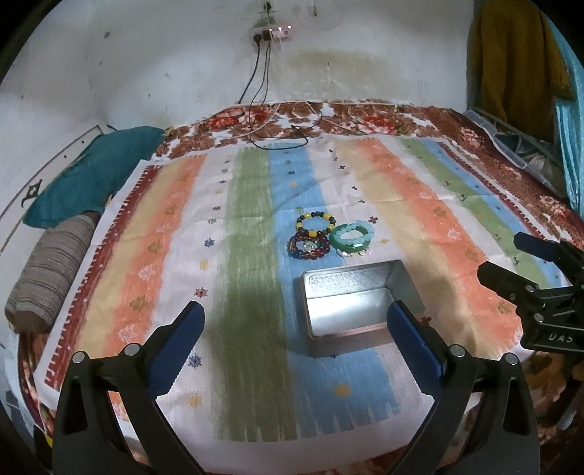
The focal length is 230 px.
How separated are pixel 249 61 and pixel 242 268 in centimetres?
92.8

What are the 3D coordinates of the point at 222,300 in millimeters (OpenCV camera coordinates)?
(-111, 90, 322)

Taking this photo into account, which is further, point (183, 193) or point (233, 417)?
point (183, 193)

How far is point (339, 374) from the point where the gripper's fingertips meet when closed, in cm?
17.6

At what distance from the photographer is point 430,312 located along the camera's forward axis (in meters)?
0.283

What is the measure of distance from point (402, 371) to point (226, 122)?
1.042 metres

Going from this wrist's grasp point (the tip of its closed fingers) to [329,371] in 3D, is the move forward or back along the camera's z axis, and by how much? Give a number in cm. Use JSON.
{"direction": "forward", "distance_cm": 11.1}

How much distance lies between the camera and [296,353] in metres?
0.262

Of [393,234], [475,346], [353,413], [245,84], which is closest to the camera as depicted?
[353,413]

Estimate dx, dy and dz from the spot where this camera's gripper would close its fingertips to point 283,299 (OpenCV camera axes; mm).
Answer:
(-18, 51, 194)

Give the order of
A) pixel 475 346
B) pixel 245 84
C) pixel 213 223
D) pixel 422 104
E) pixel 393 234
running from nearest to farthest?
pixel 475 346 → pixel 393 234 → pixel 213 223 → pixel 245 84 → pixel 422 104

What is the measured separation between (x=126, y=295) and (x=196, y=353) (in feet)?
0.656

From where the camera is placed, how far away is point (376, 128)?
815mm

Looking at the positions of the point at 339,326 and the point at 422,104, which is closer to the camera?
the point at 339,326

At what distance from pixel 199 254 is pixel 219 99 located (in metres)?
0.844

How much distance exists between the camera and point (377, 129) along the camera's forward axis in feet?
2.658

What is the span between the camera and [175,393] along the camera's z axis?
0.211 metres

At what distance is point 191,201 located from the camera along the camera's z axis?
0.520 metres

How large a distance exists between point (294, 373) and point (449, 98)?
1480mm

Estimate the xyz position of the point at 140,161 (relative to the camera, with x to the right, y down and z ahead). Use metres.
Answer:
(-0.610, -0.313, 0.689)

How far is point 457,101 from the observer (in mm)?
885

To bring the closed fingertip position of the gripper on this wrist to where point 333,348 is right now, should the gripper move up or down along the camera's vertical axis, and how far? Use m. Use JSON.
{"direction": "down", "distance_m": 0.090}

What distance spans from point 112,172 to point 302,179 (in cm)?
66.0

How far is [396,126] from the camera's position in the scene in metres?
0.818

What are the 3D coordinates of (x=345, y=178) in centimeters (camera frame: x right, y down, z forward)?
(12.4, -15.8, 54.2)

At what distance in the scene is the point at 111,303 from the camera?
0.307 meters

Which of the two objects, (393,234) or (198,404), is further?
(393,234)
